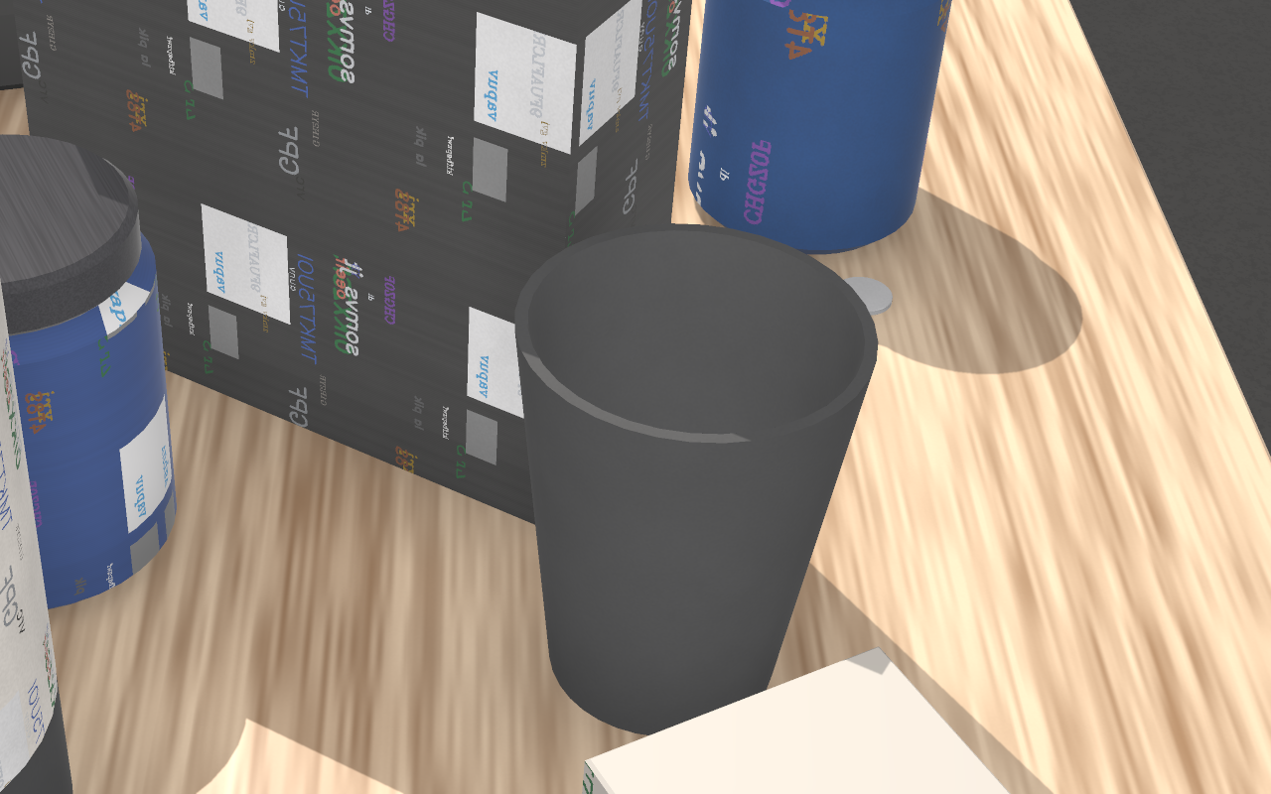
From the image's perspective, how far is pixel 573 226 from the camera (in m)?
0.524

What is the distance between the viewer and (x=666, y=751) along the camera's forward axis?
430 millimetres

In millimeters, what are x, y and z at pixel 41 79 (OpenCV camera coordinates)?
(-162, -87, 583)

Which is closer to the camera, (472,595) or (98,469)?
(98,469)

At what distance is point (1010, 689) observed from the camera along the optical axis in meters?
0.548

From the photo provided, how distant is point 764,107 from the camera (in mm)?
660

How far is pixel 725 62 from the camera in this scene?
0.664 meters

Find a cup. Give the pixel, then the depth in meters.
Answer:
(675, 511), 0.467 meters

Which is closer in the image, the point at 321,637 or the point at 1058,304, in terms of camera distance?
the point at 321,637

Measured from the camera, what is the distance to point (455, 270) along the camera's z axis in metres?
0.546

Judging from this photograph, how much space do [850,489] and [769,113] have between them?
12.9 centimetres

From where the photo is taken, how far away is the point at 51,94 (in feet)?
1.916

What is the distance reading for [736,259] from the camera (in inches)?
20.31

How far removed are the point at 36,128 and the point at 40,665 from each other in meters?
0.198

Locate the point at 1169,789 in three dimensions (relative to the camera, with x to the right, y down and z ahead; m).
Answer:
(0.131, 0.097, 0.525)

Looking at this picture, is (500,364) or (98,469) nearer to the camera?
(98,469)

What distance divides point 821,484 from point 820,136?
0.206 m

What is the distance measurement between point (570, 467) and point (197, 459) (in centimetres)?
16.4
